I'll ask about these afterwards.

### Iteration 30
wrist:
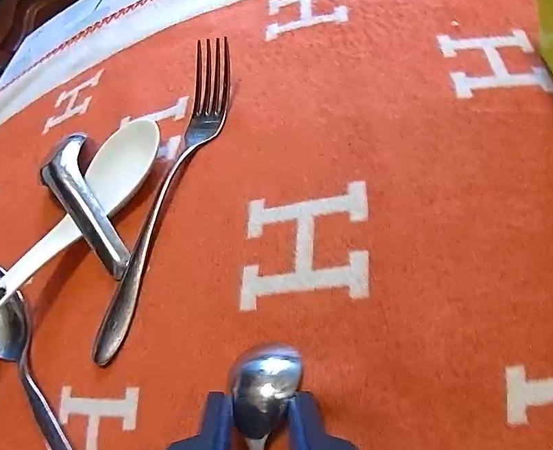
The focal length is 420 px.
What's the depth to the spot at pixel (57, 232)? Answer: 18.3 cm.
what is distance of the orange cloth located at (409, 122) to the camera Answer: 15.7 cm.
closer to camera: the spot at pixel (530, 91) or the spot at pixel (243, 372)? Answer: The spot at pixel (243, 372).

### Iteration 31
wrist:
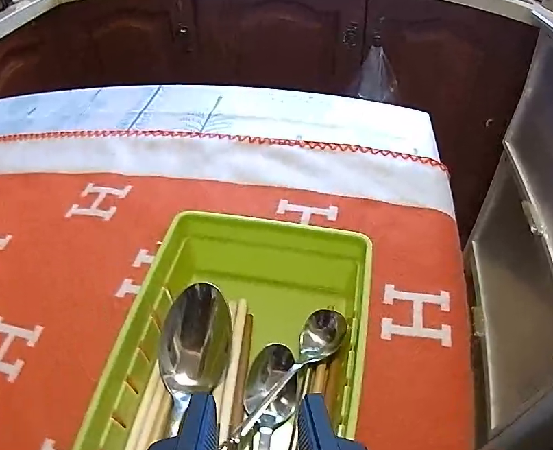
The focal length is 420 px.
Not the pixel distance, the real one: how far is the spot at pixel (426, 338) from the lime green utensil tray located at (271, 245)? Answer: 11.2 cm.
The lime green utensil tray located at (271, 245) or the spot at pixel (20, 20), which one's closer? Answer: The lime green utensil tray located at (271, 245).
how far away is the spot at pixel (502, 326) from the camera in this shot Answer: 79.7 cm.
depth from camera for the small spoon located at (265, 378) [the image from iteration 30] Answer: 11.9 cm.
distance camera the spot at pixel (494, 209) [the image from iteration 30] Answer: 12.8 cm.
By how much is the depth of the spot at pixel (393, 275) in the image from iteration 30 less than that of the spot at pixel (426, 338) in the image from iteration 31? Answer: 11.3 cm.
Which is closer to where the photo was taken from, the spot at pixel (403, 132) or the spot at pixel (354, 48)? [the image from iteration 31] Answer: The spot at pixel (403, 132).
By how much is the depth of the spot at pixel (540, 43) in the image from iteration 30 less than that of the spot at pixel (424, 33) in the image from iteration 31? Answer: 66.2 cm.
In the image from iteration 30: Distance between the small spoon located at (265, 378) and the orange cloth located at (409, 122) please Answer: 10.9 cm.
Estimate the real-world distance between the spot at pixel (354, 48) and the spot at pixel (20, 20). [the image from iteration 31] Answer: 72.5 cm.
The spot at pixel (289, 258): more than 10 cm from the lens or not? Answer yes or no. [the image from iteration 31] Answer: Yes.
